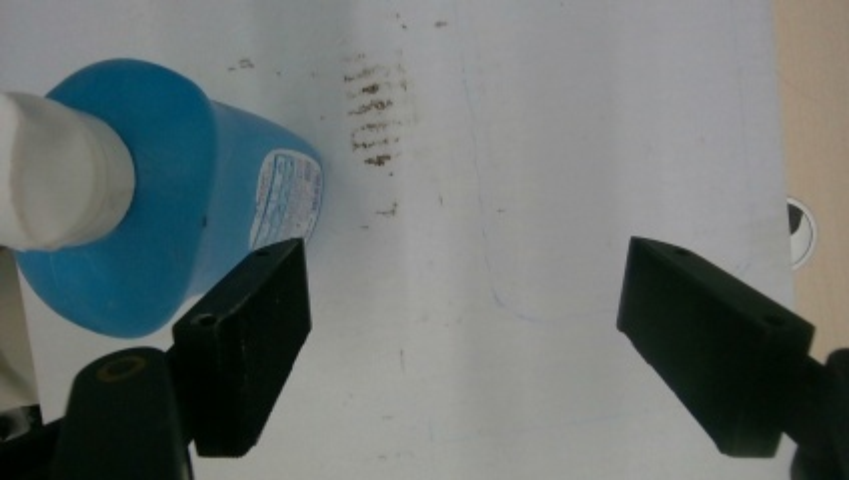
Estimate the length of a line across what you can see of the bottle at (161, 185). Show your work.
Real size ≈ 7.4 cm
Endpoints: (161, 67), (161, 325)
Size in the image = 325 - 67 = 258 px
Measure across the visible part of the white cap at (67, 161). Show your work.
Real size ≈ 3.0 cm
Endpoints: (67, 109), (67, 245)
Size in the image = 245 - 109 = 136 px
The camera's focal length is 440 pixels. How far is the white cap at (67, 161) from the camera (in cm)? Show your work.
Distance = focal length · real size / size in the image = 440 · 3.0 / 136 = 9.7 cm
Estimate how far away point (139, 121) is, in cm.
11.6
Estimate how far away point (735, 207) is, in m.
0.282
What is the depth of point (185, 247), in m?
0.119
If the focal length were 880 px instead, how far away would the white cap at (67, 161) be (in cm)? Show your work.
Distance = focal length · real size / size in the image = 880 · 3.0 / 136 = 19.4 cm
